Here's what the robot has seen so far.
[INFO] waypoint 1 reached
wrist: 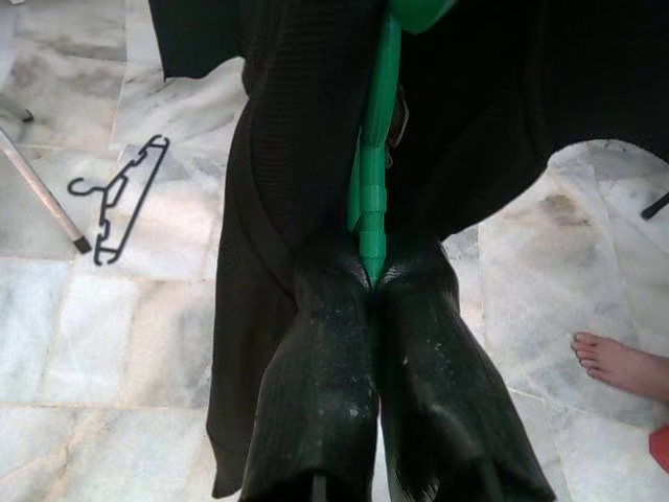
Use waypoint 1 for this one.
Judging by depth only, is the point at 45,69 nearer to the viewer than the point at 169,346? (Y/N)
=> N
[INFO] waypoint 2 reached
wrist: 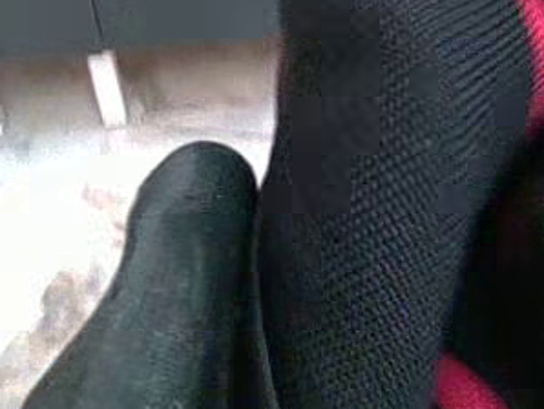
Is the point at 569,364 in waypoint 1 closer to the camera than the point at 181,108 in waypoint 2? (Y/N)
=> Y
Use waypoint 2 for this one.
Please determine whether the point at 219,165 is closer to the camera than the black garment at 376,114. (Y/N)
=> N
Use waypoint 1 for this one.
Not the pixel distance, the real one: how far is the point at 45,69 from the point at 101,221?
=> approx. 22.0 inches
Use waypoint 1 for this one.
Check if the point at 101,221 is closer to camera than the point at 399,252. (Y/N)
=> N
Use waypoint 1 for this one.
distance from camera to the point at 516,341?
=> approx. 32.7 inches
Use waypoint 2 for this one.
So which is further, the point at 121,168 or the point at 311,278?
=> the point at 121,168
